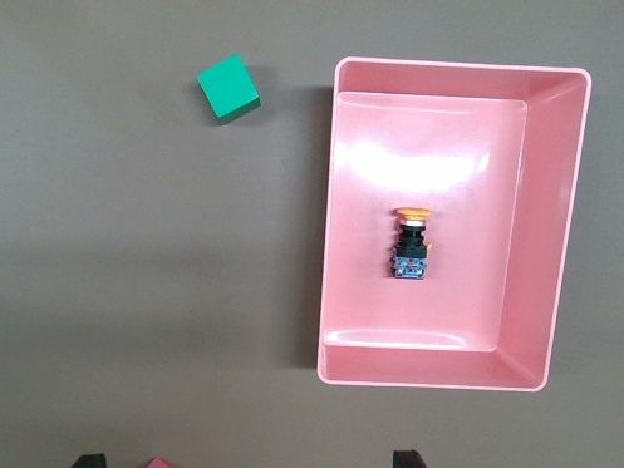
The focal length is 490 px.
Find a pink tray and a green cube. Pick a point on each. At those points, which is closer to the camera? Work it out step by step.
Pink tray: pixel (468, 142), depth ≈ 55.5 cm
Green cube: pixel (227, 87), depth ≈ 50.1 cm
Depths: 50.1 < 55.5
Closer to the camera: green cube
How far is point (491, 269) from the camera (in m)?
0.583
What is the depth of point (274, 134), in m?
0.556
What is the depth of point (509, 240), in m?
0.576
